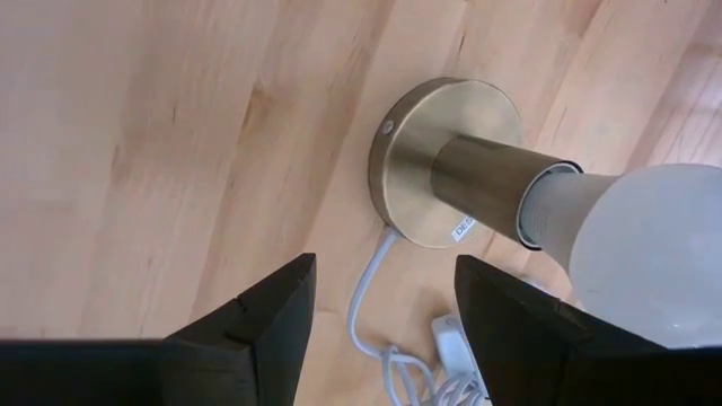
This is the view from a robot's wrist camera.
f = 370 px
- point [631, 203] camera range: 103 millimeters
- point [578, 168] distance from lens: 145 millimeters
- point [583, 199] vs point [465, 59] nearer: point [583, 199]
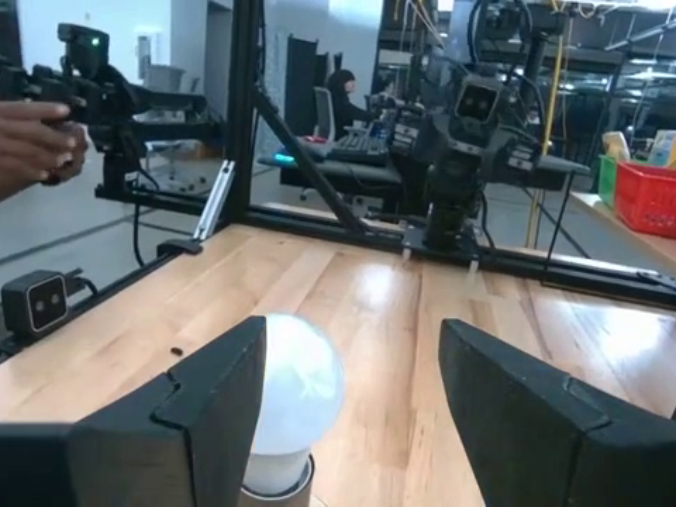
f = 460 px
- point [347, 224] camera range: 782 millimeters
- point [344, 468] distance from lens: 315 millimeters
- point [527, 372] vs point [610, 330] nearer: point [527, 372]
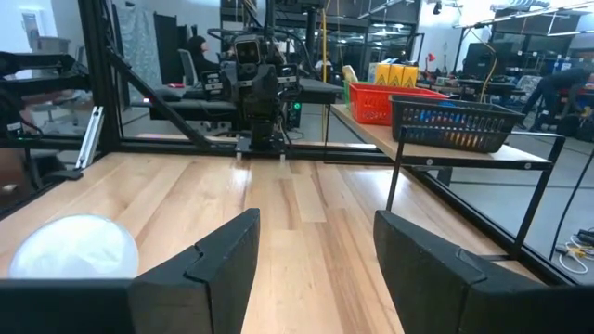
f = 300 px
- point [111, 145] camera range: 715 millimeters
- point [324, 150] distance from lens: 793 millimeters
- point [531, 90] vs point [565, 193] nearer: point [565, 193]
